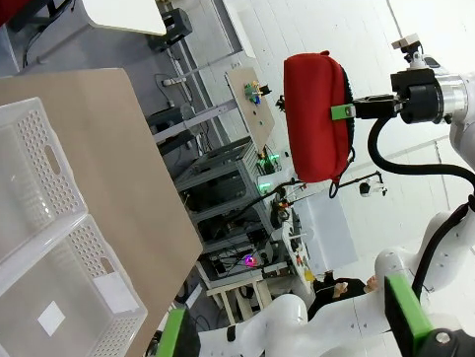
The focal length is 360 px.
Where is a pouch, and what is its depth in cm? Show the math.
Location: (316, 116)
Opposite edges: (313, 53), (324, 181)
Size in the image = √((324 - 313)² + (181 - 53)²) = 128 px
True size ≈ 20.5 cm
Distance = focal length × true size / size in the image = 360 × 20.5 / 128 = 57.7 cm
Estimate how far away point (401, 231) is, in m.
4.291
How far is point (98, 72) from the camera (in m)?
0.784
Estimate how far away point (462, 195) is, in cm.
401.0
